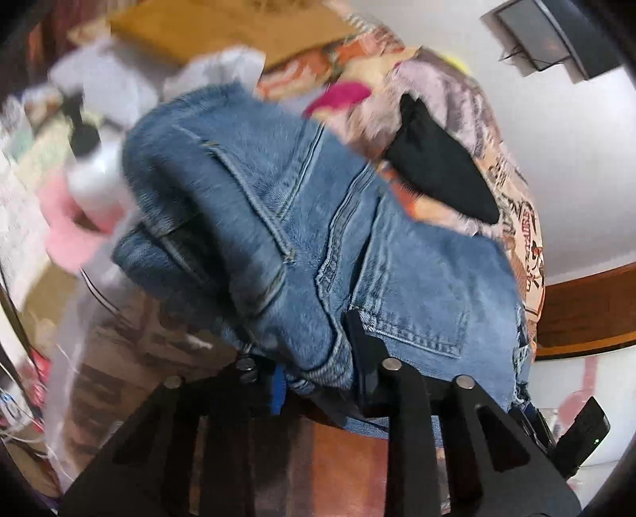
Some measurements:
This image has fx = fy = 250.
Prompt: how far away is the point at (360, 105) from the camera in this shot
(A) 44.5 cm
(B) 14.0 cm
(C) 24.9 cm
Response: (C)

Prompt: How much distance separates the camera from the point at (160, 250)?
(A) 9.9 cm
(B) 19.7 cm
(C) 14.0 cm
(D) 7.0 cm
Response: (D)

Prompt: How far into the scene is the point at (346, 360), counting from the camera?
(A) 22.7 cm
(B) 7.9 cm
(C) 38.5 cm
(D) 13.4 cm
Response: (B)

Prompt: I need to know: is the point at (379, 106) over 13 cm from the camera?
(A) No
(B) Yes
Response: (B)

